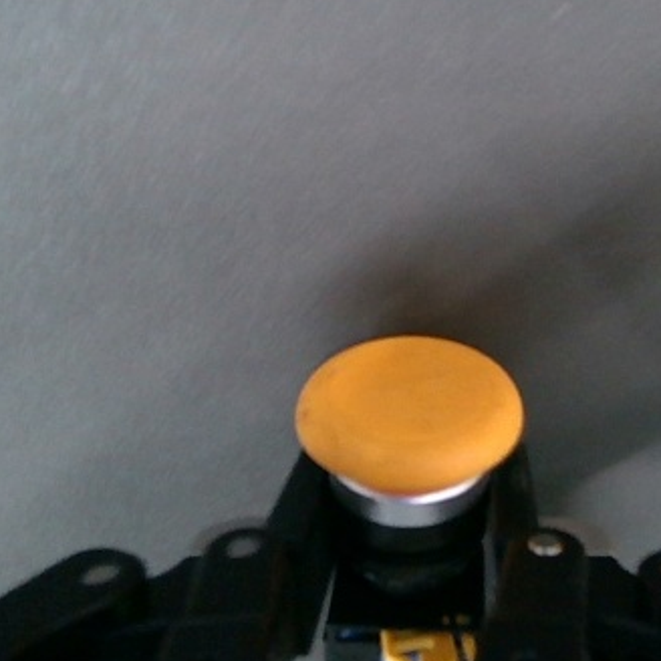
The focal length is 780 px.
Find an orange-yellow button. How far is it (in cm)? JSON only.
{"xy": [406, 416], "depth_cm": 13.3}
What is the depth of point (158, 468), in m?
0.16
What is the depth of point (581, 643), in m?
0.09
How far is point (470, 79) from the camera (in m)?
0.13
